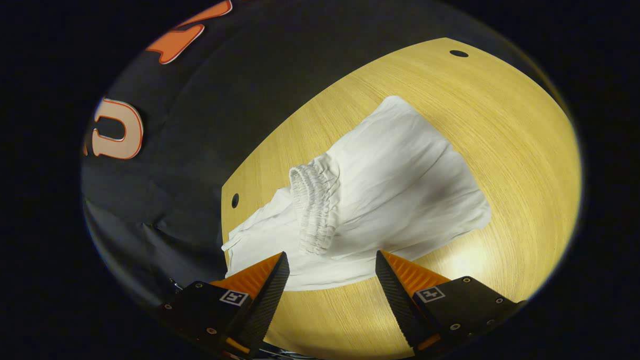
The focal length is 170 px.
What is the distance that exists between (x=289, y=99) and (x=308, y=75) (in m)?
0.092

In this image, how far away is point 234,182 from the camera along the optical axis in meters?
0.554

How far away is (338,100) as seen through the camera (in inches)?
14.17

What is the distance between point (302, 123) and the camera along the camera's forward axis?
41.1cm

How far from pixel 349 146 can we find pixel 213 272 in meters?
0.886

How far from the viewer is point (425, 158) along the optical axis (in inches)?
6.51

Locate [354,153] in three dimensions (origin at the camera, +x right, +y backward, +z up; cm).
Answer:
(5.4, -25.7, 4.7)

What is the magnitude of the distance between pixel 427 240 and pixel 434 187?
66 millimetres

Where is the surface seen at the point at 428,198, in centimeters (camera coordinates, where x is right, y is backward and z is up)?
(11.3, -15.0, -2.1)

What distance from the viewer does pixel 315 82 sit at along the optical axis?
38.0 centimetres

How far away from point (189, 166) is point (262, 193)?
0.324 meters

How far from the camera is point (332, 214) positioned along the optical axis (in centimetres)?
24.1

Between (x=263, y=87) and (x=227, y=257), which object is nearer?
(x=263, y=87)

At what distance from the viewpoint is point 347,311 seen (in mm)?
194

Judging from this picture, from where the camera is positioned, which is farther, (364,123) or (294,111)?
(294,111)

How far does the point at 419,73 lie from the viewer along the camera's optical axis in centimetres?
24.8

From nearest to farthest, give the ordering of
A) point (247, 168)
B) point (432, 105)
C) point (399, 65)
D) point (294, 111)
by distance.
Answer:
point (432, 105) < point (399, 65) < point (294, 111) < point (247, 168)

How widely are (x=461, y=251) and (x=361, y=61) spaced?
0.520 meters

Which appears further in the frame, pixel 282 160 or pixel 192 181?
pixel 192 181

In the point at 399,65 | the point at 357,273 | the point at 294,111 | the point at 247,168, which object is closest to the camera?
the point at 357,273

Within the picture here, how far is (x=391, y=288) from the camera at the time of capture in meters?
0.087

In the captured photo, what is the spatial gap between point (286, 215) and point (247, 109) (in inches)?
12.74

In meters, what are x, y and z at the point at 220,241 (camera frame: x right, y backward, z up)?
(-0.482, -0.662, -0.330)
